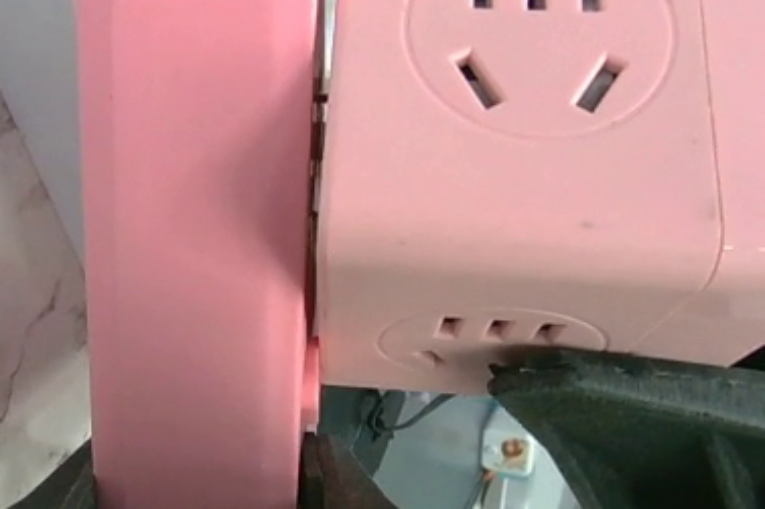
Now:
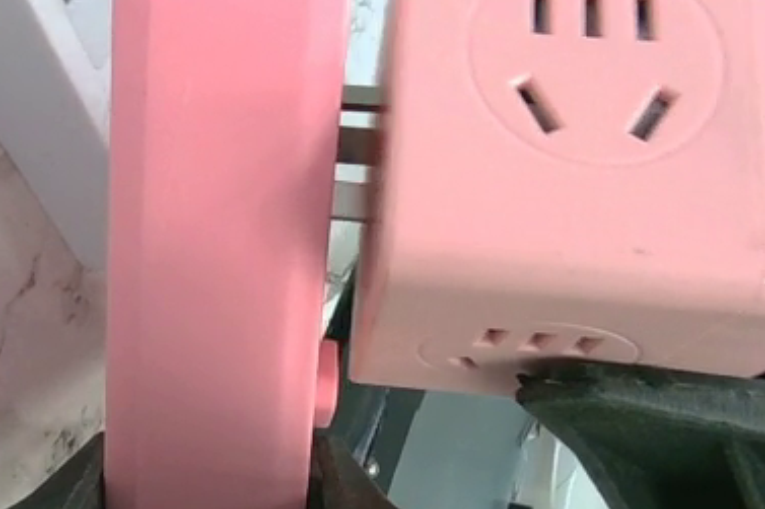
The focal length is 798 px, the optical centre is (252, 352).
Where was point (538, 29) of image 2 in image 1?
moved
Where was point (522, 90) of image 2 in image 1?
moved
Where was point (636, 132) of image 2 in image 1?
moved
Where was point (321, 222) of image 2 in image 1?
moved
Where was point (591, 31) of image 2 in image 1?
moved
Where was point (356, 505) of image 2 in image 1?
on the gripper
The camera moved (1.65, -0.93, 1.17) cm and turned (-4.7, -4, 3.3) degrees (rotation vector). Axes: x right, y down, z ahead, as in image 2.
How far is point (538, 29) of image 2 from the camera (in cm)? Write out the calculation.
In image 1: it moved, so can't triangulate
Estimated depth ≈ 10.2 cm
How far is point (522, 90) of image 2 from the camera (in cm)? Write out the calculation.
In image 1: it moved, so can't triangulate
Estimated depth ≈ 9.9 cm
